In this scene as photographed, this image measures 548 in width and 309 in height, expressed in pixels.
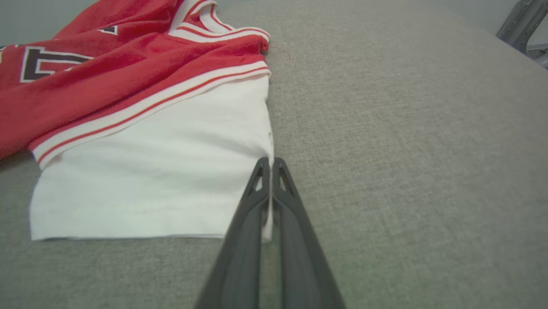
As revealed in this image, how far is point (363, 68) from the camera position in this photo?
0.165m

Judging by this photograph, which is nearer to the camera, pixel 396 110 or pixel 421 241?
pixel 421 241

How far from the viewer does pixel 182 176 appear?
0.110m

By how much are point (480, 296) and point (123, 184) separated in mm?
172

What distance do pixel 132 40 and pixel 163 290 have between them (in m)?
0.188

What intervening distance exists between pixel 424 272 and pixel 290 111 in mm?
109

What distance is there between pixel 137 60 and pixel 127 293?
0.162 m

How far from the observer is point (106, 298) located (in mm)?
86

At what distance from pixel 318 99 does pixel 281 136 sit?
4.2 centimetres

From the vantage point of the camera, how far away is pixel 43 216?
103 mm

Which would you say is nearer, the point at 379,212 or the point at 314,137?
the point at 379,212

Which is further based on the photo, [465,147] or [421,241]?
[465,147]

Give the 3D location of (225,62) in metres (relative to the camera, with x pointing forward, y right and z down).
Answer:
(0.157, -0.036, -0.068)

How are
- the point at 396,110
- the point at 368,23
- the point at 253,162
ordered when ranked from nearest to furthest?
the point at 253,162 → the point at 396,110 → the point at 368,23

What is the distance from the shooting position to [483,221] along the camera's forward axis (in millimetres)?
96

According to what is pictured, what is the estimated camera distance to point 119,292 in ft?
0.287

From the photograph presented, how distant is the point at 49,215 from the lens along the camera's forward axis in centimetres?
10.4

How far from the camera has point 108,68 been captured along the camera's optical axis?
0.512ft

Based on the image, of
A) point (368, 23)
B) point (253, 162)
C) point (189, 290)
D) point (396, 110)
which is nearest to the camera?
point (189, 290)

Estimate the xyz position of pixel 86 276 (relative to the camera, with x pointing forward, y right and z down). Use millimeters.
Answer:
(92, -86, 57)

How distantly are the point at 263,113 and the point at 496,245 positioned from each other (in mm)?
134

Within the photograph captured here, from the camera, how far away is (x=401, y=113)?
0.135 m

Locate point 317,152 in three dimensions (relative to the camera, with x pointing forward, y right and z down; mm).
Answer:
(122, 26, 0)
